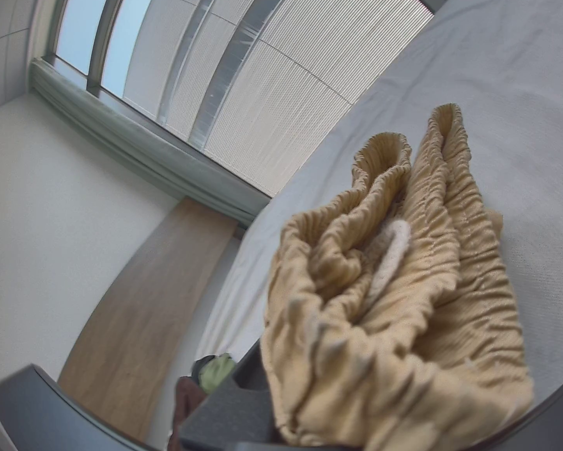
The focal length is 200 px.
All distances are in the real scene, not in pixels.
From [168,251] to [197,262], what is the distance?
165 millimetres

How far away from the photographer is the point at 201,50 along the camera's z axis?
2.602 ft

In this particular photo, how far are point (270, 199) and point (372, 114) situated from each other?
84.3 cm

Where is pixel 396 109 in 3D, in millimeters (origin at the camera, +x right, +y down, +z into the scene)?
(225, -228, 321)

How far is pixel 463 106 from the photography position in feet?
0.513

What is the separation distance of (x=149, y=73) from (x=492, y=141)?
153.7cm

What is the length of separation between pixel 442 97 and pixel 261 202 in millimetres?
1069

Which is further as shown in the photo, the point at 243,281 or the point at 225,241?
the point at 225,241

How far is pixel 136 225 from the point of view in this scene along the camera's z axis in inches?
41.35

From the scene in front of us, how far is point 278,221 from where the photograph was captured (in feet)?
2.317

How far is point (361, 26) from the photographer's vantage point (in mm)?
573

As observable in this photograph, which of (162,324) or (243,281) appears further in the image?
(162,324)

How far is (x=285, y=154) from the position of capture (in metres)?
1.041

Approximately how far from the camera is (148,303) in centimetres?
81.0

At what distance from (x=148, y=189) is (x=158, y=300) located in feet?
2.498

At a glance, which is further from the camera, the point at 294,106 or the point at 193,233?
the point at 193,233

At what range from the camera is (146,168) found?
1.153m

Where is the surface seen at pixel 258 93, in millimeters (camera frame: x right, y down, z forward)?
(-128, -637, 876)

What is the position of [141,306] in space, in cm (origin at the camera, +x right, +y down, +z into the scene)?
(-62.3, 36.1, 78.7)

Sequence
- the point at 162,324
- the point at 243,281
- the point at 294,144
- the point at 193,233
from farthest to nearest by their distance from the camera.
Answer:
1. the point at 193,233
2. the point at 294,144
3. the point at 162,324
4. the point at 243,281

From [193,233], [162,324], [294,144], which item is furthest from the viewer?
[193,233]

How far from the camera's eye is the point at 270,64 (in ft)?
2.538

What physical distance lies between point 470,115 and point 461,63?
0.518 ft
